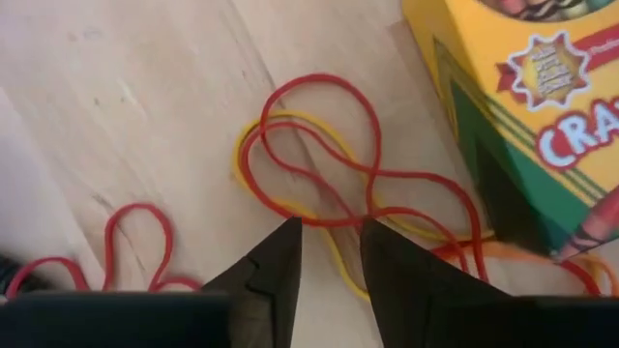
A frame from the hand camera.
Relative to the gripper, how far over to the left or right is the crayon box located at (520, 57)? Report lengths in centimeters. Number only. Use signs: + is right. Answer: 4.9
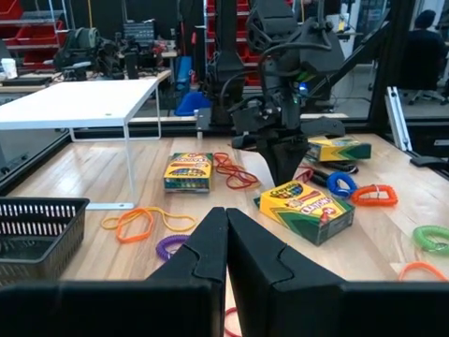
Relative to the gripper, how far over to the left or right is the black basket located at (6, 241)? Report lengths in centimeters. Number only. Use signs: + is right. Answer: -25.4
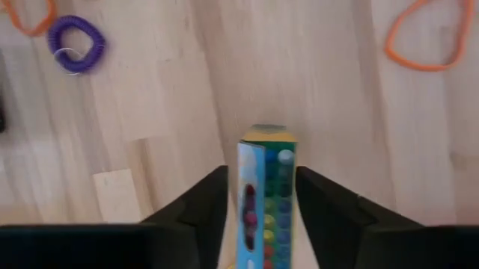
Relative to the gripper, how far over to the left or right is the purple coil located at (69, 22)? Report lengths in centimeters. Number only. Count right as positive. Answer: -16.6
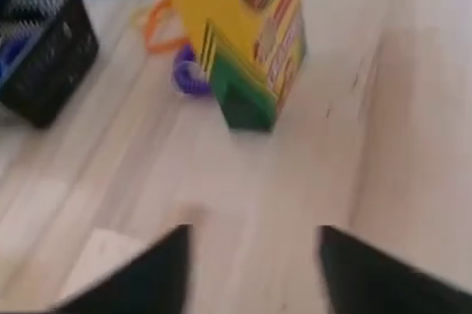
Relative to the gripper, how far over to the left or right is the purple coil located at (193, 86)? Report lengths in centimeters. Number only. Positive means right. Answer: -3.0
